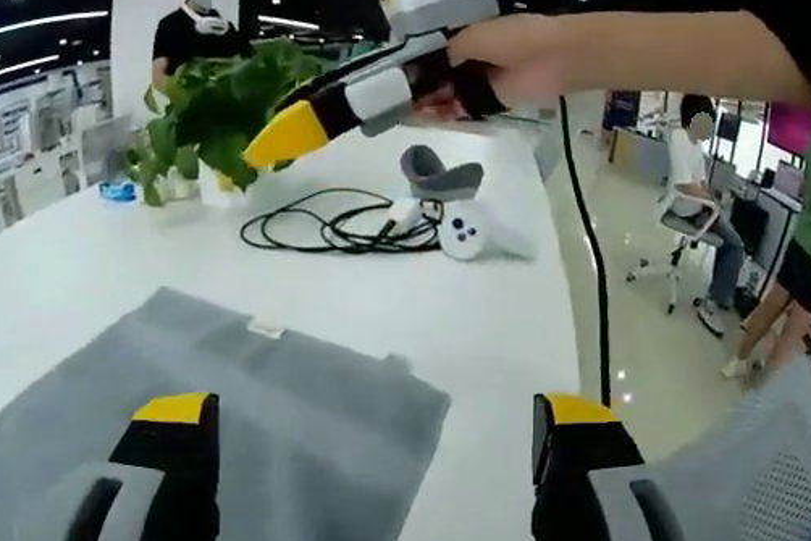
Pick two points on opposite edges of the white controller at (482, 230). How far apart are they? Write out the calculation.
Physical size ≈ 11.1 cm
Opposite edges: (438, 230), (519, 230)
Size in pixels = 519 − 438 = 81 px
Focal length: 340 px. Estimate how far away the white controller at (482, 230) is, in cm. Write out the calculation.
Distance from the camera = focal length × physical size ÷ size in pixels = 340 × 11.1 ÷ 81 = 46.6 cm
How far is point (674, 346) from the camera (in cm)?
131.6
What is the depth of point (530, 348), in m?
0.295
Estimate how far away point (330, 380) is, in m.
0.256
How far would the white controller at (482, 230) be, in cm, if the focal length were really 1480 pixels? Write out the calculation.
Distance from the camera = focal length × physical size ÷ size in pixels = 1480 × 11.1 ÷ 81 = 202.8 cm
